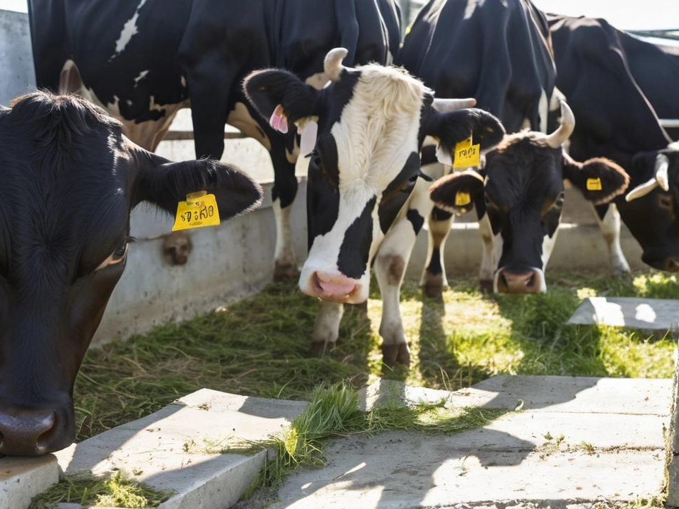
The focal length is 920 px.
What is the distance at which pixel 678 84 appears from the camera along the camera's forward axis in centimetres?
1169

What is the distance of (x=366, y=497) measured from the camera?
116 inches

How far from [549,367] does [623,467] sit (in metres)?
2.20

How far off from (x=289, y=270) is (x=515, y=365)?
268 cm

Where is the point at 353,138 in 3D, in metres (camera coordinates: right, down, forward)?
(0.07, -0.60, 4.72)

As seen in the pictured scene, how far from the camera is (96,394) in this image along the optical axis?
4.56 meters

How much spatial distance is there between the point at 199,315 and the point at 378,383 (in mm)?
2483

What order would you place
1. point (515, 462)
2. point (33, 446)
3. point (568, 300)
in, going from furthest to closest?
point (568, 300)
point (515, 462)
point (33, 446)

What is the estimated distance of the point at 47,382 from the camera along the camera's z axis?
2779 mm

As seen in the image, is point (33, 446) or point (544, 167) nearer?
point (33, 446)

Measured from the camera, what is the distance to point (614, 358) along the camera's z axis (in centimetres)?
540

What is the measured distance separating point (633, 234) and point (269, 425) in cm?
500

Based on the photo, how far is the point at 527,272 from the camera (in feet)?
17.9

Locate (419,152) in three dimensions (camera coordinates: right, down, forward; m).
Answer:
(0.43, -0.55, 4.94)

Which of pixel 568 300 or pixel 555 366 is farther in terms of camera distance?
pixel 568 300

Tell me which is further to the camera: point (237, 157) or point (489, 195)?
point (237, 157)

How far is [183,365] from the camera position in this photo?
5.31 metres

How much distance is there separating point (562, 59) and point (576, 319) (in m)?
3.51

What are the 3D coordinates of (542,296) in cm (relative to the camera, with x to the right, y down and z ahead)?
(149, 31, 670)

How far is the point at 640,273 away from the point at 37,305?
6.71 m

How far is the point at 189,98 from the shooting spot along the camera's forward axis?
655cm

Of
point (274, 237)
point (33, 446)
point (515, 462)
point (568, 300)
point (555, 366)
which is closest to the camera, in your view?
point (33, 446)

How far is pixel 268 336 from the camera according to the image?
5.89m
